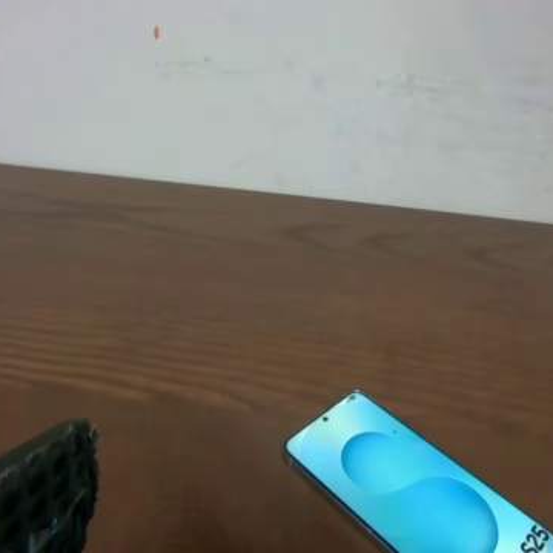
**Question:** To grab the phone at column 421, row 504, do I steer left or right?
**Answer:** Right

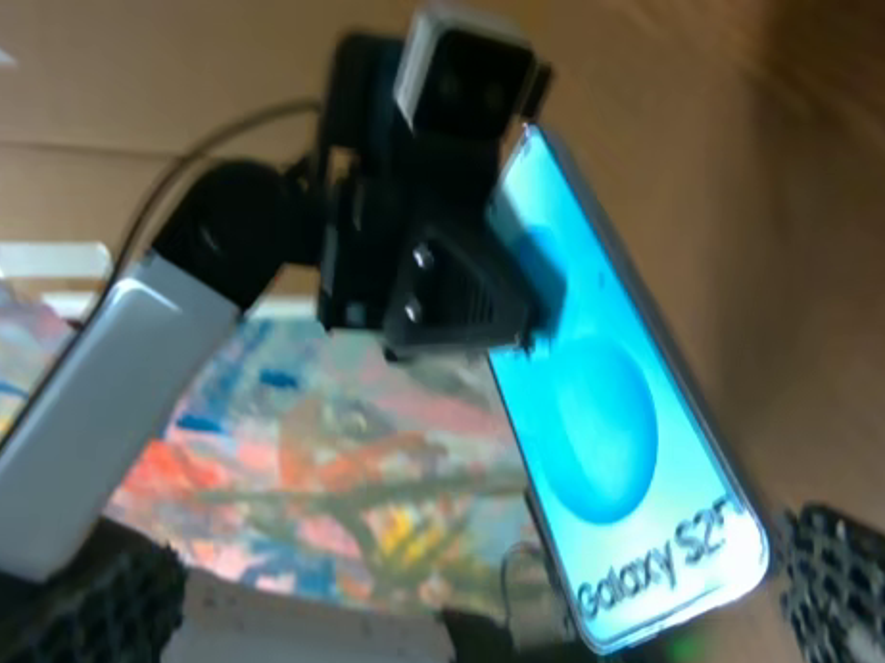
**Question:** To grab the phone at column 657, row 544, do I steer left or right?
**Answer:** Right

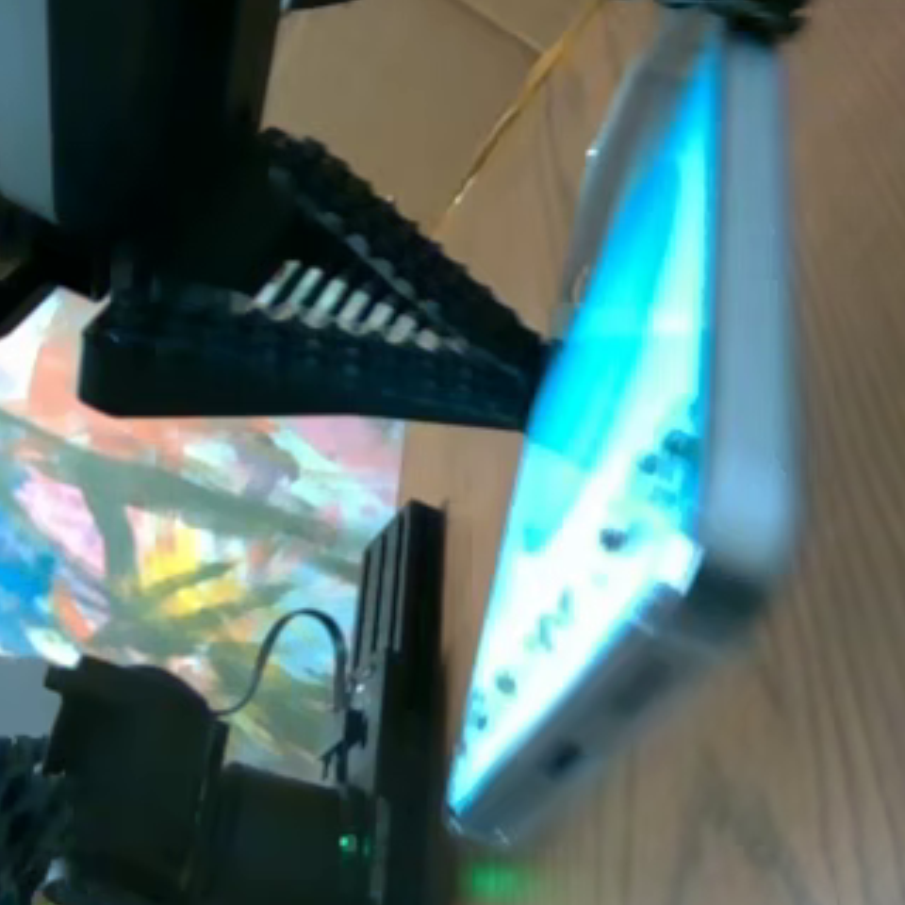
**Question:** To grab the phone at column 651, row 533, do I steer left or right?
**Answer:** Right

